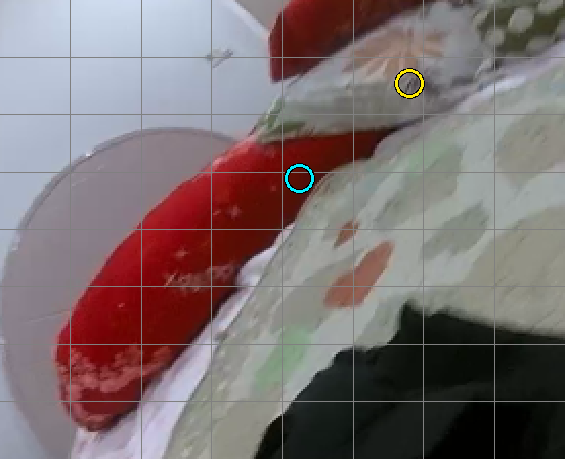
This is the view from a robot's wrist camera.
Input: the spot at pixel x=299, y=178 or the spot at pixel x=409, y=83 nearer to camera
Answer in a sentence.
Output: In the depth comparison of the spot at pixel x=299, y=178 and the spot at pixel x=409, y=83, the closer one is the spot at pixel x=409, y=83.
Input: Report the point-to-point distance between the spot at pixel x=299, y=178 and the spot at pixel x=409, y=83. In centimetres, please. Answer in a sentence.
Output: The direct distance between the spot at pixel x=299, y=178 and the spot at pixel x=409, y=83 works out to 26.3cm.
